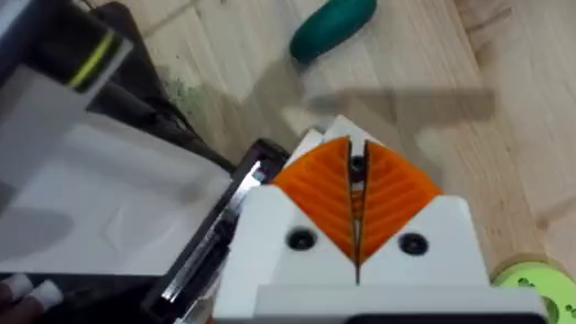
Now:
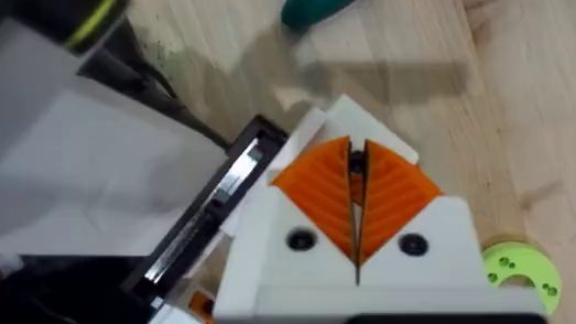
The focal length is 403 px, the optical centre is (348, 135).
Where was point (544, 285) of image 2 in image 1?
[567, 307]
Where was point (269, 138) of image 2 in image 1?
[271, 159]
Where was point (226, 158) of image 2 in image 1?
[231, 180]
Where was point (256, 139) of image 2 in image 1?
[258, 161]
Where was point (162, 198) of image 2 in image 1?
[169, 220]
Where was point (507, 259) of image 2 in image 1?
[526, 280]
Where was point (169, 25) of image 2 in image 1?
[186, 63]
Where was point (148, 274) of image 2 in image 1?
[164, 294]
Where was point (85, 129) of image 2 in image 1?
[94, 156]
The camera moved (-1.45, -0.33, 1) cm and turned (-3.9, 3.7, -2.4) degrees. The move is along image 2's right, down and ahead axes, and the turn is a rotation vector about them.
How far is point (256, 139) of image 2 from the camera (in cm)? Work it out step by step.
In image 1: (258, 161)
Lens distortion: small
Corrected for the turn = (258, 161) rotated by (3.9, -3.7, 2.4) degrees = (230, 129)
Shift in x = 230 − 256 = -26 px
Pixels from centre = 230 − 348 = -118 px
Depth = (focal length × move right − pixels from centre × move ahead) ÷ shift = (403 × (-1.45) − (-118) × 1) ÷ (-26) = (-584.35 − (-118)) ÷ (-26) = -466.35 ÷ (-26) = 17.9 cm
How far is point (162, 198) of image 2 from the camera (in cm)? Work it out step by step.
In image 1: (169, 220)
Lens distortion: small
Corrected for the turn = (169, 220) rotated by (3.9, -3.7, 2.4) degrees = (136, 186)
Shift in x = 136 − 162 = -26 px
Pixels from centre = 136 − 348 = -212 px
Depth = (focal length × move right − pixels from centre × move ahead) ÷ shift = (403 × (-1.45) − (-212) × 1) ÷ (-26) = (-584.35 − (-212)) ÷ (-26) = -372.35 ÷ (-26) = 14.3 cm
